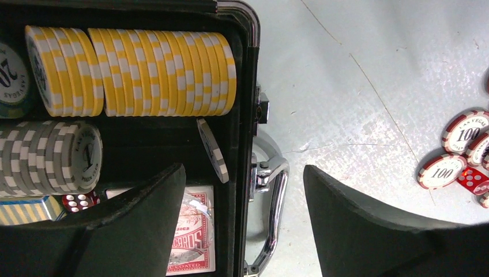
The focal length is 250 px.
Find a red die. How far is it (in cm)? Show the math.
Location: (76, 202)
Opposite edges: (63, 204), (98, 198)
Apparent size = sqrt((98 - 63)^2 + (204 - 198)^2) = 36 px
Physical size ≈ 2.0 cm
Depth = focal length * physical size / apparent size = 250 * 2.0 / 36 = 13.9 cm
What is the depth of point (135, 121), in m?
0.15
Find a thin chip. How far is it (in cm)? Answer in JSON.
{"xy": [440, 171], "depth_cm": 21.2}
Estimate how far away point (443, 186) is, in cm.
22.3
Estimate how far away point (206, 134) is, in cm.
13.1
